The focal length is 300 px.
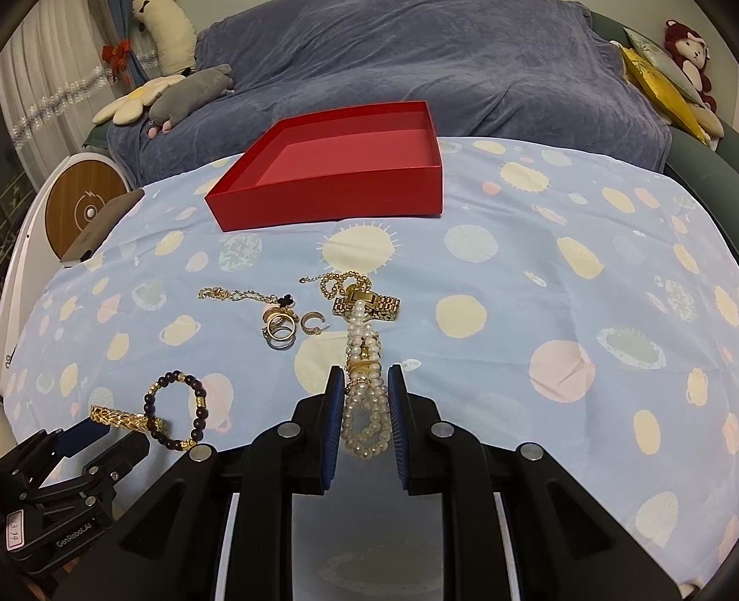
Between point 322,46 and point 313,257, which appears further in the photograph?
point 322,46

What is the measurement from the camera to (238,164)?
0.317 m

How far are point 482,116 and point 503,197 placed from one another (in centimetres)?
59.4

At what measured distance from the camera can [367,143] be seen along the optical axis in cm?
38.9

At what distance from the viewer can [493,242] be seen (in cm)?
23.5

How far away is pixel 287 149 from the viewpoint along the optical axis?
16.68 inches

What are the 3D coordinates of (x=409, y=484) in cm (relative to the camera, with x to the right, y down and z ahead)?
(1.0, 4.6, 6.3)

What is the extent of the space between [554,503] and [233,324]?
22.7 cm

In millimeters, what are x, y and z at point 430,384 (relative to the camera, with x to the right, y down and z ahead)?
(36, 50, 167)

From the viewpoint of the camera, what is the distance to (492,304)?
0.643 ft

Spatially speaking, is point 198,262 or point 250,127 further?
point 250,127

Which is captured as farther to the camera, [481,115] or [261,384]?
[481,115]

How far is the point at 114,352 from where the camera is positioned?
0.689 ft

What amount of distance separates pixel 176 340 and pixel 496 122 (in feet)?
2.878

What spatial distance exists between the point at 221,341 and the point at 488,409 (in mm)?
192

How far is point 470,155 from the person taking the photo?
335 mm

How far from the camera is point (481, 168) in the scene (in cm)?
31.3
